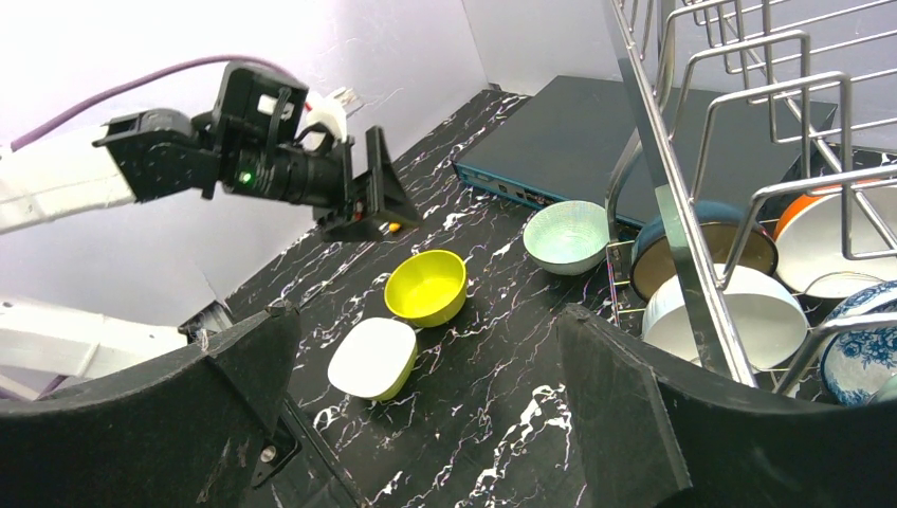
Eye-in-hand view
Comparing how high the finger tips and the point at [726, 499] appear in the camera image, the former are higher.
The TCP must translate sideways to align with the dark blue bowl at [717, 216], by 234 mm right.
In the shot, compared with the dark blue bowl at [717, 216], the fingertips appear lower.
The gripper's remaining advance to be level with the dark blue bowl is 186 mm.
